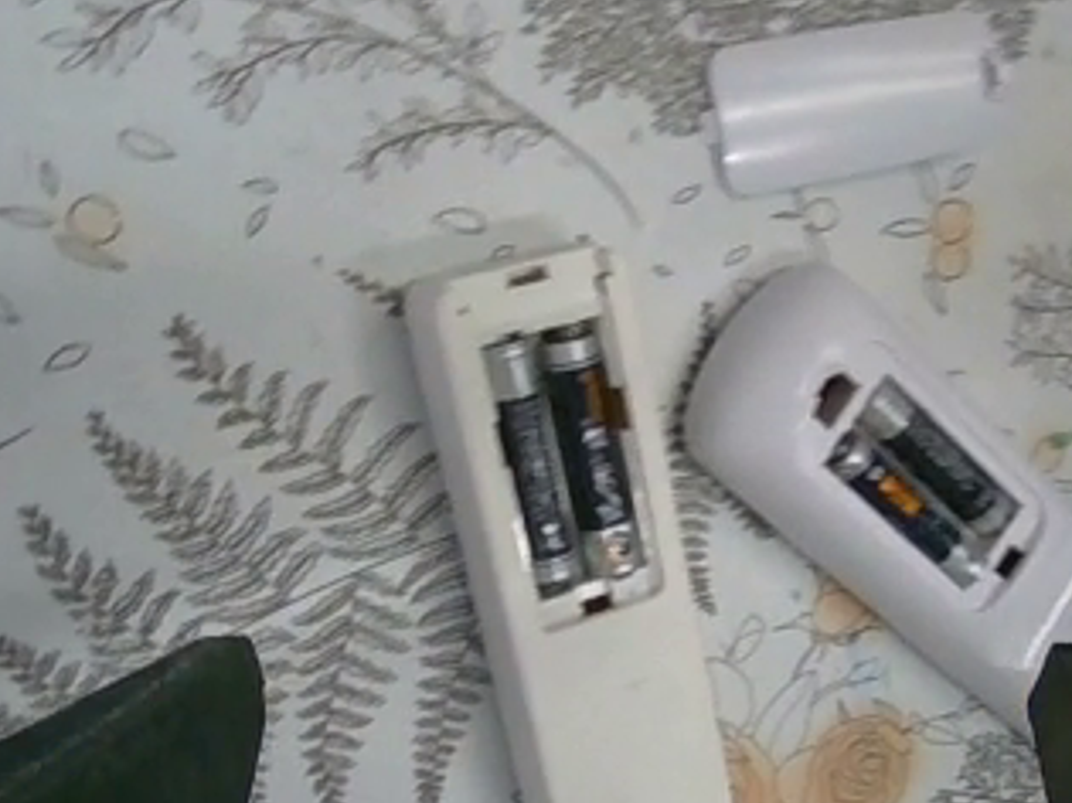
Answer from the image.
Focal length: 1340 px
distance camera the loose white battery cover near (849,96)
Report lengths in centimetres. 25.0 centimetres
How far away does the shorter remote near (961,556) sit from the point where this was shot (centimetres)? 26.6 centimetres
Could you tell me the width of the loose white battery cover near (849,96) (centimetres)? 2.8 centimetres
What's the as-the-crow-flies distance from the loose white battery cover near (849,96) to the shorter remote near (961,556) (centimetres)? 9.1 centimetres
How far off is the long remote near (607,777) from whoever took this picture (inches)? 9.4 inches
